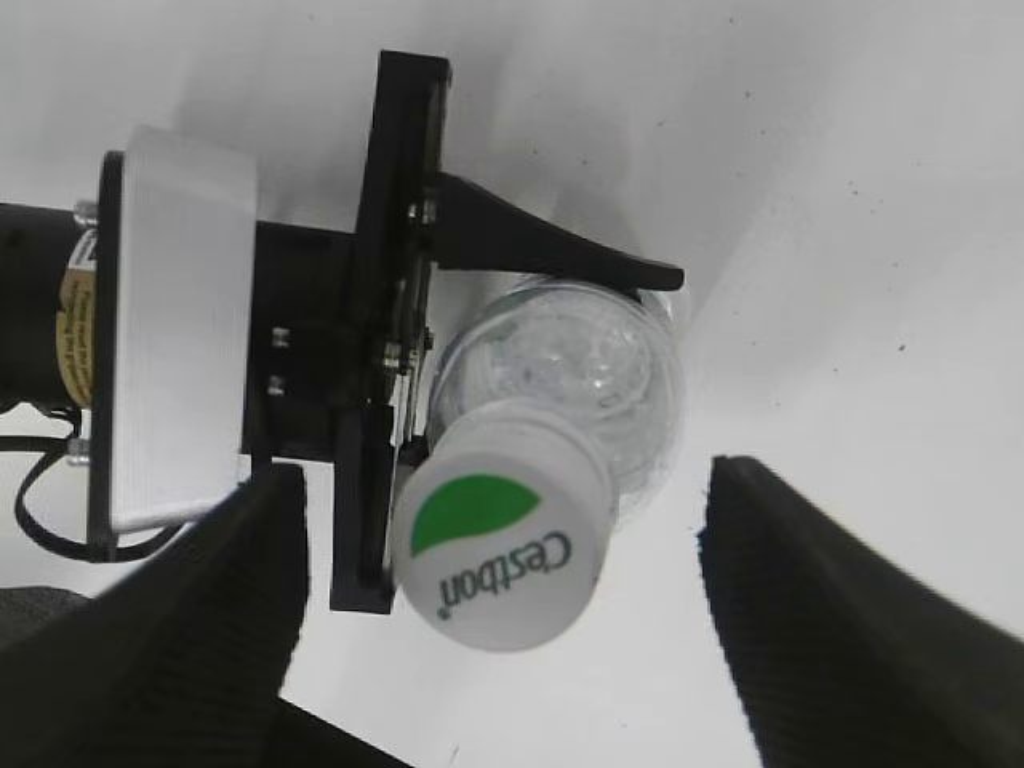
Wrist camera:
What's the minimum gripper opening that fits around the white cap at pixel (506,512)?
2.8 cm.
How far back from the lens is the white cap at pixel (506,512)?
10.3 cm.
